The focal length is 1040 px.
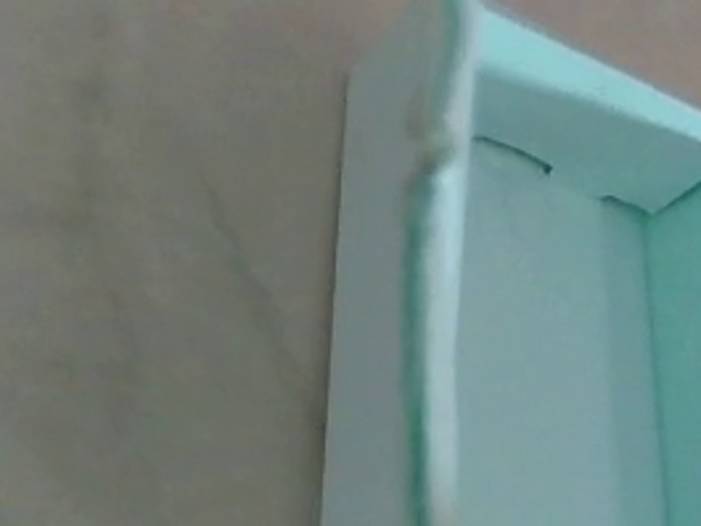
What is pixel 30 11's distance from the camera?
22.5 centimetres

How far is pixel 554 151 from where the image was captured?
27.1 cm

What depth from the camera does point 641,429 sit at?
0.860 feet

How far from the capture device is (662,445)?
0.862ft

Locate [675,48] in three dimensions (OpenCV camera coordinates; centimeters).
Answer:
(10.9, -7.1, 34.3)

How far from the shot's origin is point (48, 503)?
18.9 centimetres

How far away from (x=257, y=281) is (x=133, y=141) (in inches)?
1.56

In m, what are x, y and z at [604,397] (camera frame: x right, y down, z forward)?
(0.065, 0.035, 0.260)

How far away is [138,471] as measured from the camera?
200 millimetres

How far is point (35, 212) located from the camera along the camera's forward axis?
20.9 cm

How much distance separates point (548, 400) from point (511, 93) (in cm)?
7.5

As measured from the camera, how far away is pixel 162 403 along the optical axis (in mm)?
207

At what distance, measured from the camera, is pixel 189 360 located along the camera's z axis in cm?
21.3

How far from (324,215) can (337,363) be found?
0.121 ft

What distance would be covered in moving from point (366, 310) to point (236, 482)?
0.151 feet

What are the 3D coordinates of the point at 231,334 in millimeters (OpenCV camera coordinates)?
(-25, 15, 220)
